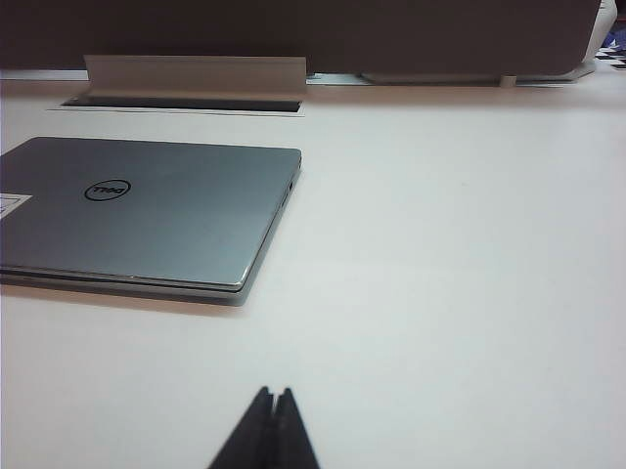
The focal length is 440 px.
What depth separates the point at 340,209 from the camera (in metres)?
0.417

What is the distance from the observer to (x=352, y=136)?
565 mm

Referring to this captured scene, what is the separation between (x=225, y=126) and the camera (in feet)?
1.981

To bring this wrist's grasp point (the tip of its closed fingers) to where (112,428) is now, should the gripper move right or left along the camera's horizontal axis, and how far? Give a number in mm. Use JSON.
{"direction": "left", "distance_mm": 100}

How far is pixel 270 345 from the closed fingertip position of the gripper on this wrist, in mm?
190

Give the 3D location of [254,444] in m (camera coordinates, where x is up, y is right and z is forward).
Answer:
(-0.038, -0.012, 0.081)

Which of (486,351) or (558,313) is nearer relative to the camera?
(486,351)

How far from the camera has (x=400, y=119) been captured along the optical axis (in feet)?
2.006

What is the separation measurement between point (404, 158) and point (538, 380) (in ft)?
0.995

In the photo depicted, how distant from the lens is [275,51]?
2.345 feet

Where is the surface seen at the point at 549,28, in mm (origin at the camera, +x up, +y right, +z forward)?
(299, 337, 653)

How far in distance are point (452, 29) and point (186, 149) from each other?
0.443m

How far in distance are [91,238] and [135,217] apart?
39 mm

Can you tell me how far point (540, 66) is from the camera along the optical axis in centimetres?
68.6

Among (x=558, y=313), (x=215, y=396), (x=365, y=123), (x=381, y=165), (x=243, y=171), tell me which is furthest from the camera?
(x=365, y=123)

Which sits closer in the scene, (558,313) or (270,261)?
(558,313)

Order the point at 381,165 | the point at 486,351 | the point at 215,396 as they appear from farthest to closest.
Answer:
the point at 381,165, the point at 486,351, the point at 215,396

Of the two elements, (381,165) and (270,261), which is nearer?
(270,261)

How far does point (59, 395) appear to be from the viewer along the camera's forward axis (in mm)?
254

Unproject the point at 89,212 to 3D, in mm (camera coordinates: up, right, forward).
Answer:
(18, -196, 382)

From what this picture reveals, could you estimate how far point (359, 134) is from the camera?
57.1 cm

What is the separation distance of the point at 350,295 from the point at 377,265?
41 millimetres

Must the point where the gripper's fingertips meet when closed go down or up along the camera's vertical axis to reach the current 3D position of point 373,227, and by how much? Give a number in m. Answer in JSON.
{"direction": "up", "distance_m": 0.042}

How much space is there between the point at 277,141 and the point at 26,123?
36.6cm

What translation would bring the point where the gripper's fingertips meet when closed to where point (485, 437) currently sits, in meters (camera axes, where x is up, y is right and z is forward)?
(-0.067, 0.094, 0.132)

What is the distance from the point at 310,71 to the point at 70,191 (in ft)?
1.455

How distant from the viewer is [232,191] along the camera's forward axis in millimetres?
407
